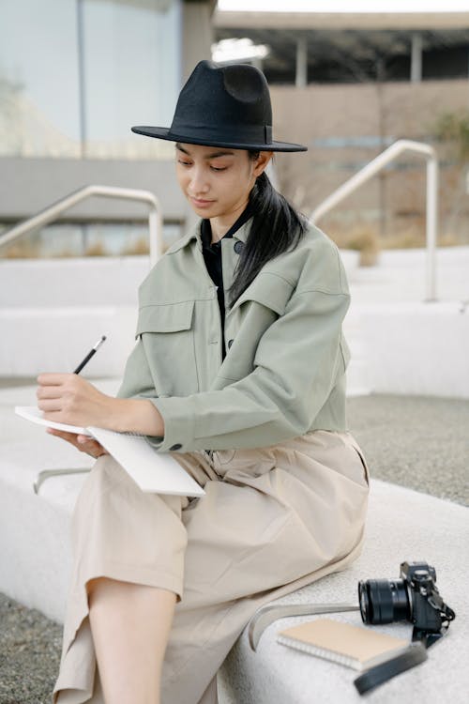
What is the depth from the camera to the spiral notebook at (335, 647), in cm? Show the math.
Edges: (277, 633), (409, 644)
Actual size across the line of sight: about 20.8 cm
Size in the image = sqrt((409 - 277)^2 + (644 - 633)^2) = 132 px
Focal length: about 880 px
Distance = focal length * actual size / size in the image = 880 * 20.8 / 132 = 138.7 cm
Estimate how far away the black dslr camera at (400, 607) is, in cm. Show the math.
Edges: (359, 610), (454, 611)
Actual size across the line of sight: about 15.6 cm
Size in the image = sqrt((454 - 359)^2 + (611 - 610)^2) = 95 px
Distance = focal length * actual size / size in the image = 880 * 15.6 / 95 = 144.5 cm
